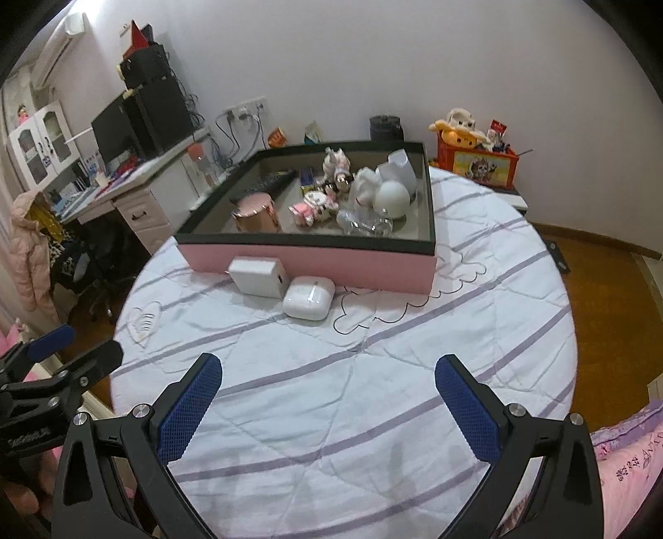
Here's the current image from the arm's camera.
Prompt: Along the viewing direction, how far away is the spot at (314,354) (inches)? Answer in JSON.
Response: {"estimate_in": 7.9}

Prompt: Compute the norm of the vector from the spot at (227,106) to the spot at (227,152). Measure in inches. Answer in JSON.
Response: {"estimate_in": 10.7}

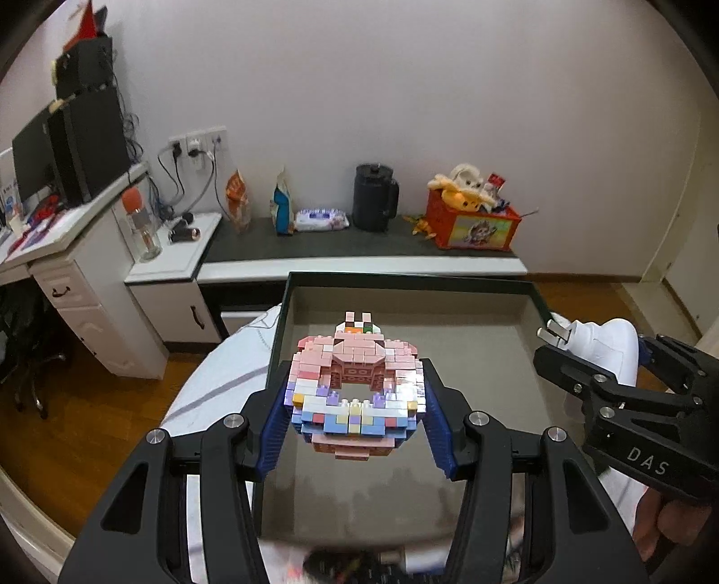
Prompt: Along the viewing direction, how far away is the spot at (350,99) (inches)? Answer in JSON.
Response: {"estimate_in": 30.6}

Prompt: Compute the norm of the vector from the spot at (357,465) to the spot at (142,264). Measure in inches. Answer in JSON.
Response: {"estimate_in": 38.6}

